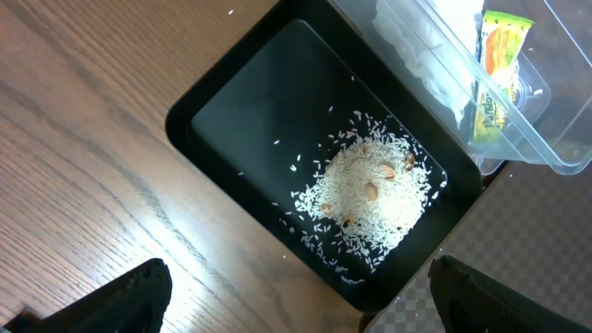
Measure how far the point at x=228, y=303 and the point at x=381, y=43 are from each other.
Options: 11.6 in | 6.2 in | 1.8 in | 3.4 in
11.6 in
Is the separation between the point at x=374, y=217 and the camera under 8.4 in?
Options: No | Yes
No
Work out how far the point at x=465, y=185 is from the camera's viewpoint.
Options: 7.2 in | 12.8 in
12.8 in
Estimate depth: the point at x=381, y=43.
Options: 11.1 in | 5.1 in
11.1 in
Estimate depth: the point at x=23, y=28.
Options: 10.3 in | 4.4 in | 15.7 in | 6.7 in
10.3 in
